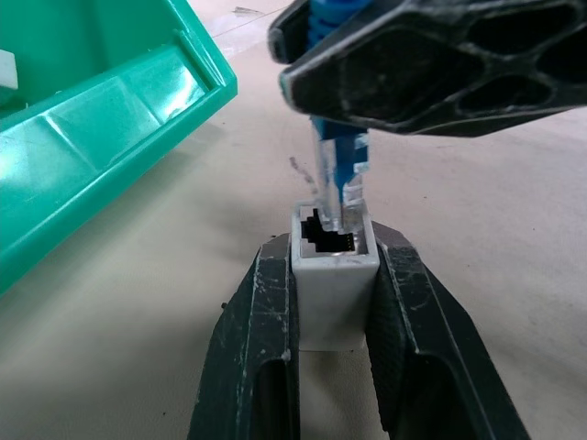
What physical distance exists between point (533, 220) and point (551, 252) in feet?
0.052

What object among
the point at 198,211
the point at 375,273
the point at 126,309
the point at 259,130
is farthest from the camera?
the point at 259,130

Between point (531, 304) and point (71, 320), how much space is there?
125 millimetres

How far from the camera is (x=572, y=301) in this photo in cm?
10.4

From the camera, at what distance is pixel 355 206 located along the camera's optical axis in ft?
0.240

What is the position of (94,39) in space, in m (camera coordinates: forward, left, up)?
(0.128, 0.072, 0.065)

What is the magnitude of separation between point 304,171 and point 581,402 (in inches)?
4.23

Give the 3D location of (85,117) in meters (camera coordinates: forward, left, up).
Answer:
(0.089, 0.052, 0.026)

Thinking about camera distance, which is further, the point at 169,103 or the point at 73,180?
the point at 169,103

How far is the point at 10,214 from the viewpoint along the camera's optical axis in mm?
70

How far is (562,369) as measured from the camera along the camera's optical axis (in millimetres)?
89

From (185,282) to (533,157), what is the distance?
0.527ft

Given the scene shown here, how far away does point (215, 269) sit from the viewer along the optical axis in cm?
10.5

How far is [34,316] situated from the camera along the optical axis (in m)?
0.090

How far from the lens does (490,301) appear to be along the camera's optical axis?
102 millimetres

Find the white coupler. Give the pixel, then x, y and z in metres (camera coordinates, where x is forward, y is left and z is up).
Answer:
[334,285], at (0.074, -0.008, -0.013)

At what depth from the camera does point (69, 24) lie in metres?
0.127
